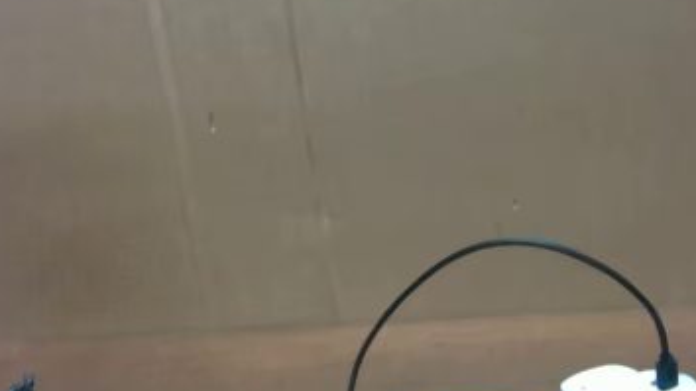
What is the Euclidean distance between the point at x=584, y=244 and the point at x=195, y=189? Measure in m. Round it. 0.40 meters
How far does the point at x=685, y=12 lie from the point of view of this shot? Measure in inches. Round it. 21 inches
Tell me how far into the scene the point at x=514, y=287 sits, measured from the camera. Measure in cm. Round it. 64 centimeters
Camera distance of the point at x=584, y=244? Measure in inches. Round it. 24 inches
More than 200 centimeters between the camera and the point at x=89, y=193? Nope
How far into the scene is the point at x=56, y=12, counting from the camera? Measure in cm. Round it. 66 centimeters
